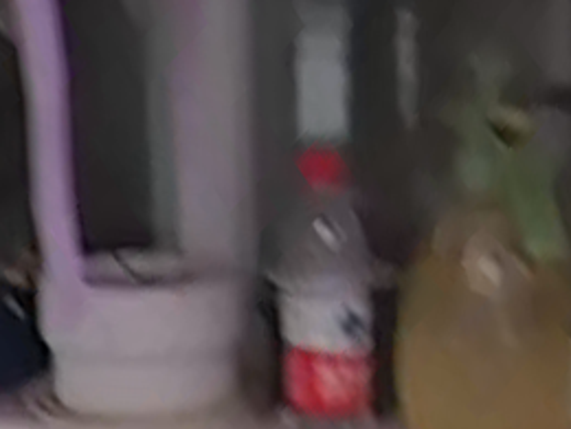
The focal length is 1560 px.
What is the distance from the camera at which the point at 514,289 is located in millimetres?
1094

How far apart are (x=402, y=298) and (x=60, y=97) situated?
22.01 inches

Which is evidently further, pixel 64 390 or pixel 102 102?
pixel 102 102

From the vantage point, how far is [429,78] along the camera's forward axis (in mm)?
2474

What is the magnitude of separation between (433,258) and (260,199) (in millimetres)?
279

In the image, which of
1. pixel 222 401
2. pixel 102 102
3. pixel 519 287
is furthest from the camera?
pixel 102 102

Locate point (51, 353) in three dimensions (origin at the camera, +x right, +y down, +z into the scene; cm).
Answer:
(-18.7, 11.1, 124.8)

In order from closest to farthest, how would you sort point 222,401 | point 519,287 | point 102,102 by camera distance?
point 519,287 < point 222,401 < point 102,102

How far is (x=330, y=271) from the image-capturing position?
114.6 centimetres

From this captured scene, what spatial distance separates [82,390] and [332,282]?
0.24 m

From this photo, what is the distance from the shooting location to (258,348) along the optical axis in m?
1.28

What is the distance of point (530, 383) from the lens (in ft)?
3.64

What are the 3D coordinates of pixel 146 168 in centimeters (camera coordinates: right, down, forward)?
(-12.1, -4.0, 135.5)

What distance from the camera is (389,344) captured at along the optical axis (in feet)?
3.81

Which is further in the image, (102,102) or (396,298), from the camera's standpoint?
(102,102)

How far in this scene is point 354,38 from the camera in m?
2.41

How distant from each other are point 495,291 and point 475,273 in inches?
0.82

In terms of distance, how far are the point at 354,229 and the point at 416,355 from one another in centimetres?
10.3

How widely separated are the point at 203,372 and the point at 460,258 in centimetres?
22.4

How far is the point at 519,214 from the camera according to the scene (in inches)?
41.96

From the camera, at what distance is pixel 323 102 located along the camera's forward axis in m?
2.57

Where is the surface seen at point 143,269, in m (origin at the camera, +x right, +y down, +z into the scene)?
(-0.124, 0.048, 1.366)
